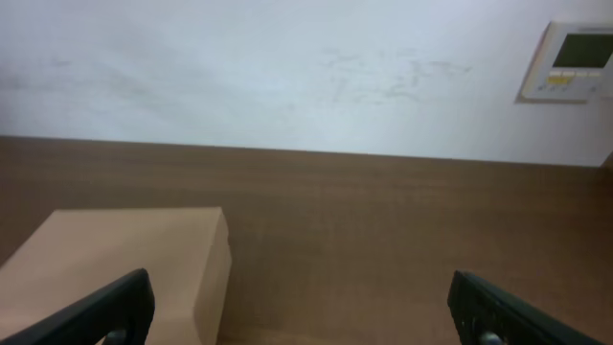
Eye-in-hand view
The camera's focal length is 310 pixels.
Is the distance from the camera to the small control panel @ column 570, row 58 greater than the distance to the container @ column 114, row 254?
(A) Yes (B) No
(A)
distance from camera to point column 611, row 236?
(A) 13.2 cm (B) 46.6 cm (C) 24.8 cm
(B)
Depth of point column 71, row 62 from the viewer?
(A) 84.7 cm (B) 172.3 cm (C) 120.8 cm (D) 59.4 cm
(D)
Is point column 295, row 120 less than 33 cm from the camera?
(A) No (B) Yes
(A)
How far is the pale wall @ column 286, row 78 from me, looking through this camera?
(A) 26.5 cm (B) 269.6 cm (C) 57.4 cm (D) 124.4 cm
(C)
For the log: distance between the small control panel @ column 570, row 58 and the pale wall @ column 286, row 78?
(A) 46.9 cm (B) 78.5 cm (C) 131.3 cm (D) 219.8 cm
(A)
